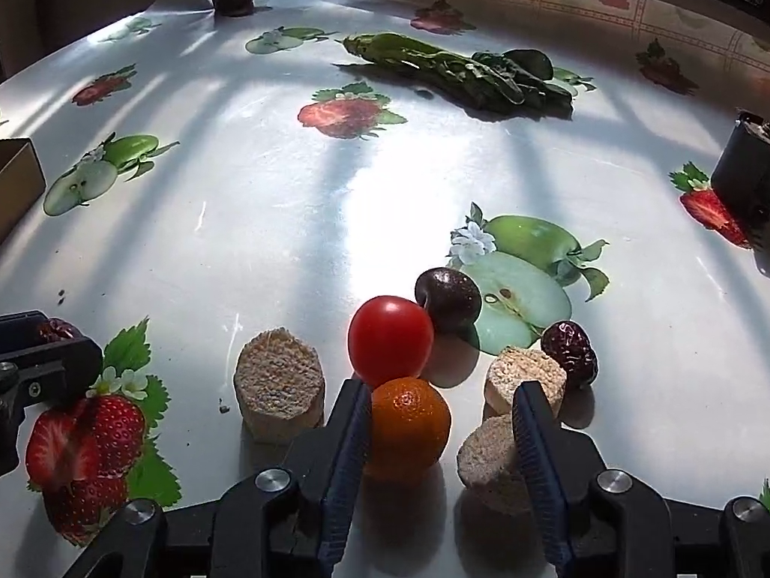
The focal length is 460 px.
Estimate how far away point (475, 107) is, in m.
0.316
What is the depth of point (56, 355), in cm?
11.6
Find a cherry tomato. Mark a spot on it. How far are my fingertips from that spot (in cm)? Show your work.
Where the fingertips would meet: pixel (442, 399), depth: about 12.9 cm
Cherry tomato: pixel (389, 329), depth: about 14.6 cm
Forward = object depth - fingertip depth = 14.6 - 12.9 = 1.7 cm
Right of the fingertips: about -1.7 cm
Down from the fingertips: about -1.9 cm
Total distance = sqrt(forward^2 + right^2 + down^2) = sqrt(1.7^2 + (-1.7)^2 + (-1.9)^2) = 3.1 cm
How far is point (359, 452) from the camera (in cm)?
9.7
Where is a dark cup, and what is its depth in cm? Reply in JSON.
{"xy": [759, 162], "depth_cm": 24.1}
